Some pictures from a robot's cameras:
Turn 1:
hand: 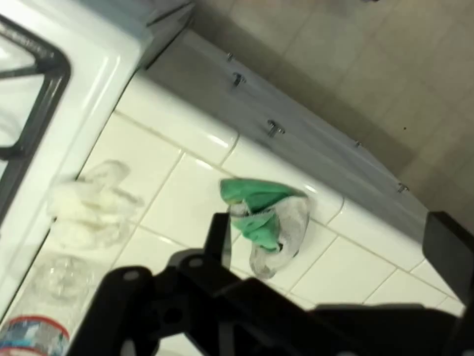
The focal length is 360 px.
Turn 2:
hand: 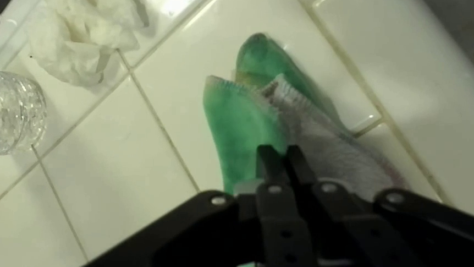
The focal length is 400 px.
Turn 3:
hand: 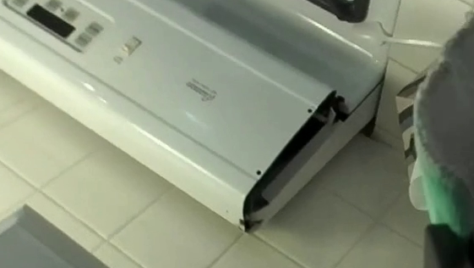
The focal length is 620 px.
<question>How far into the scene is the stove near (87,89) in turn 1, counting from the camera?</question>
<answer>about 377 millimeters</answer>
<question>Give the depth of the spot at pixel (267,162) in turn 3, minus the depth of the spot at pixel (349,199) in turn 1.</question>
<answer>213 millimeters</answer>
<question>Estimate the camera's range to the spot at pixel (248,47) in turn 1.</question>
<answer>about 1321 millimeters</answer>
